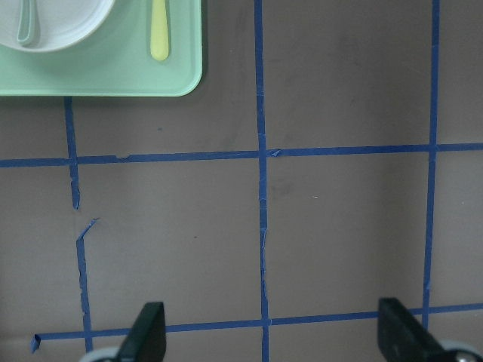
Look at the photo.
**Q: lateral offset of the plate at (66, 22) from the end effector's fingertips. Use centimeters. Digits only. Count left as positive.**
23.1

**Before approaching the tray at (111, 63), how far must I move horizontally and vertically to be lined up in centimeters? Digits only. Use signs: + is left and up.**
17.9, 17.6

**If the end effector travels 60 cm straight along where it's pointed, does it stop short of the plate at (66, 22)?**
nope

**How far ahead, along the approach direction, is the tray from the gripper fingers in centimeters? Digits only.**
29.6

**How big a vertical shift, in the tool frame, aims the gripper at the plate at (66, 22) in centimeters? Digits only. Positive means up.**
22.5

